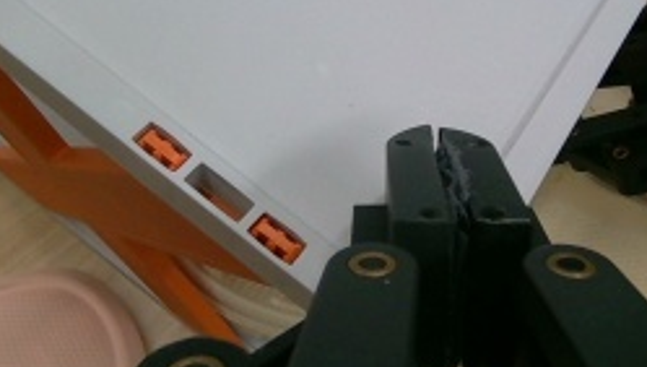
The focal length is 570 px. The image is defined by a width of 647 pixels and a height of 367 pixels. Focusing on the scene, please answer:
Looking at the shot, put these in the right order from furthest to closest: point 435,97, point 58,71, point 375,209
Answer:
point 435,97 → point 58,71 → point 375,209

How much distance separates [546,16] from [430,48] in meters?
0.041

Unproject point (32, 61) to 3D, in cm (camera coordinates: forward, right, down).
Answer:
(11.8, -5.8, -2.4)

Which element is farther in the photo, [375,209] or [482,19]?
[482,19]

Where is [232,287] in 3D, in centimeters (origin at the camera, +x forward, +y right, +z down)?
(25.5, -3.9, 4.6)

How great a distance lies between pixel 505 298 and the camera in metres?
0.081

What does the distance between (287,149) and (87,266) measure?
17.3 cm

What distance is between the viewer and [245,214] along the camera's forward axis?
0.376 ft

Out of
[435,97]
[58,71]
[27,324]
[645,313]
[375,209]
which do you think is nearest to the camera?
[645,313]

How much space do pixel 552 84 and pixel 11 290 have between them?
20.9cm

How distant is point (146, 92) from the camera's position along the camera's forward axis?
0.405ft

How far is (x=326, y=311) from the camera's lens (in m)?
0.065

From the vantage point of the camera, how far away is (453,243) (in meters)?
0.080

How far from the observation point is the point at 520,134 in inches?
5.34

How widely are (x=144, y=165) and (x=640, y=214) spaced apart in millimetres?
263

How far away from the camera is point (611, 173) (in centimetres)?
19.6

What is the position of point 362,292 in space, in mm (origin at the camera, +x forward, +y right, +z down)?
(68, 5, 13)

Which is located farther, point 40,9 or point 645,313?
point 40,9

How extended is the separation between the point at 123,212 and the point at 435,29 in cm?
10.3

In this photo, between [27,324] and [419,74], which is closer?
[419,74]

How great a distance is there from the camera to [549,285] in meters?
0.067

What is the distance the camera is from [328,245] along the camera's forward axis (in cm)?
10.6

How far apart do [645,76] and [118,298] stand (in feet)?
0.768
